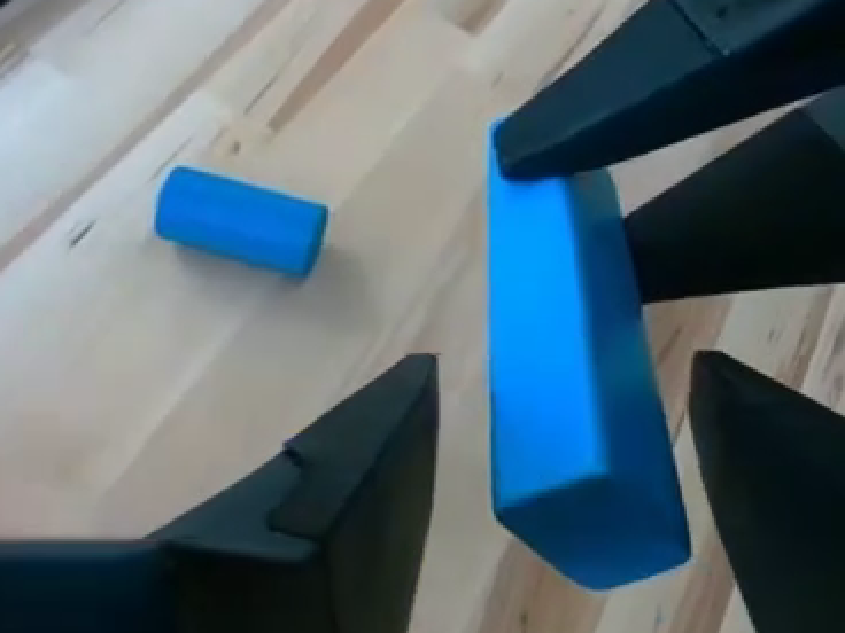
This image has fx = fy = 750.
whats the distance gripper tips -> the blue bar
Reply in plain English.

That's about 0.024 metres.

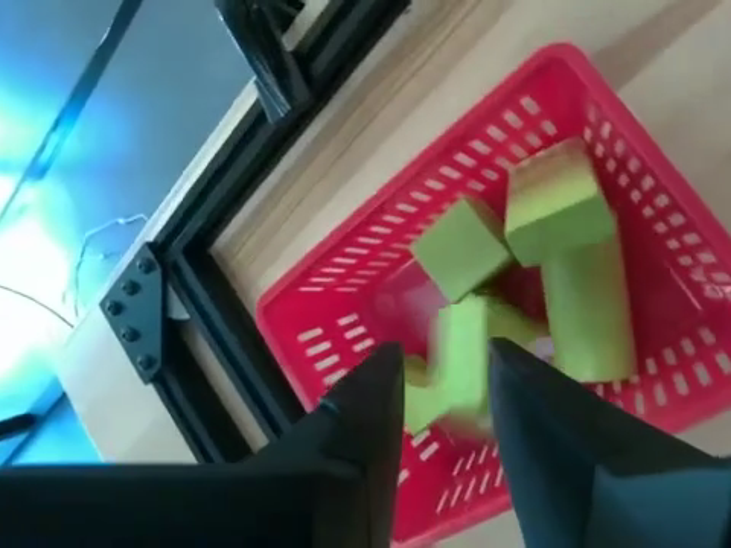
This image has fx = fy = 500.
whats the distance gripper tips -> the blurred light green block at x=459, y=358
Reply in plain English.

That's about 0.073 metres.

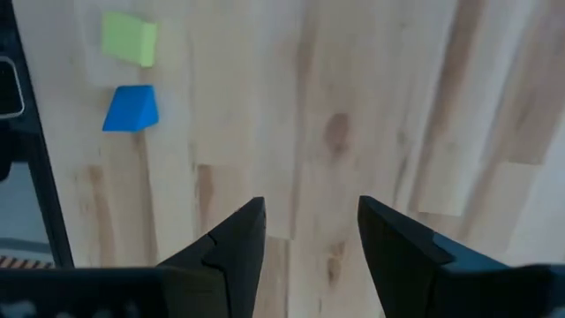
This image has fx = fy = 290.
whats the distance gripper tips -> the green block at x=128, y=39
Reply in plain English.

That's about 0.197 metres.

